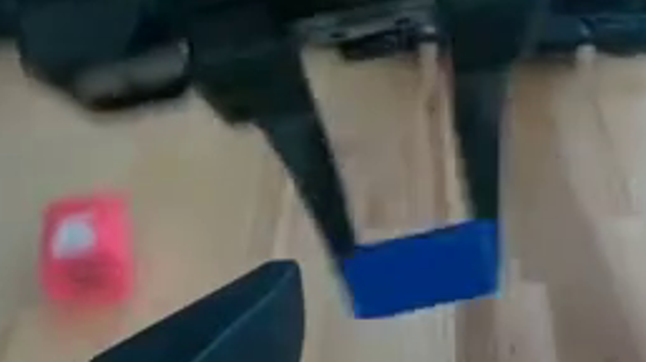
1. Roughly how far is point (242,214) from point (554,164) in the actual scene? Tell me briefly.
Roughly 17.6 cm.
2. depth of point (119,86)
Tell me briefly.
Roughly 24.4 cm from the viewpoint.
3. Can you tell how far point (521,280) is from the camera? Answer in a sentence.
Point (521,280) sits about 39.1 cm away.
